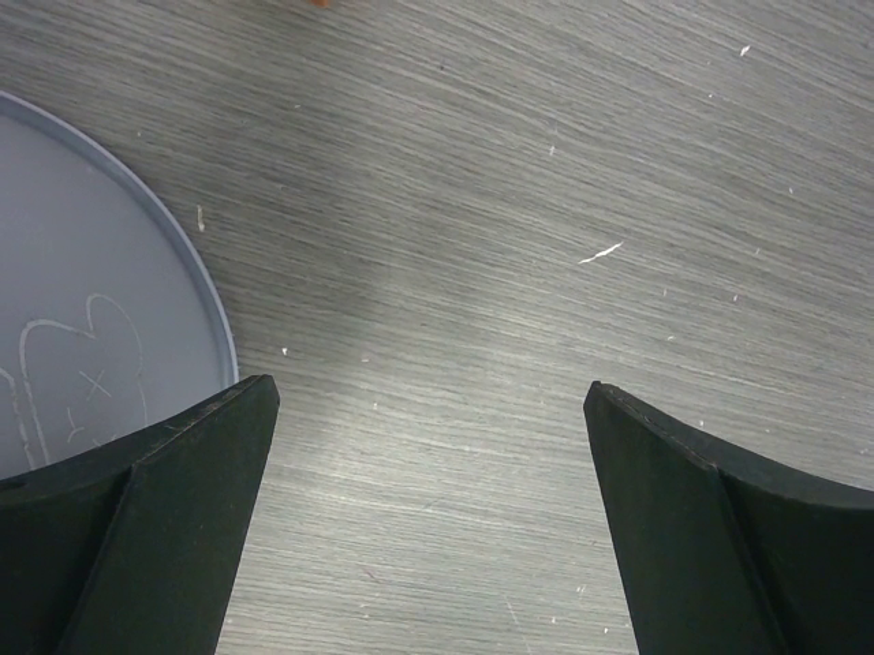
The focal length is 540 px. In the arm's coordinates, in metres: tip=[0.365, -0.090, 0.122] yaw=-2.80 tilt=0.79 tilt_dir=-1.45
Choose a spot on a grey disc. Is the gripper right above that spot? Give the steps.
Grey disc: at (116, 340)
Where the gripper would land: (383, 340)
Gap right in the picture ≈ -0.114 m
Gap up in the picture ≈ 0.001 m
Picture right, in the arm's axes = (cos(yaw), sin(yaw)) = (cos(-2.80), sin(-2.80)) = (-0.942, -0.335)
Picture up, in the arm's axes = (-sin(yaw), cos(yaw)) = (0.335, -0.942)
Move = gap right × picture right + gap up × picture up = -0.114 × (-0.942, -0.335) + 0.001 × (0.335, -0.942) = (0.108, 0.037) m
Target = tip + move = (0.365, -0.090) + (0.108, 0.037) = (0.473, -0.053) m
Length of the move = √(0.108² + 0.037²) = 0.114 m
Lined up (within 0.02 m)? 0.114 ≥ 0.02, so no
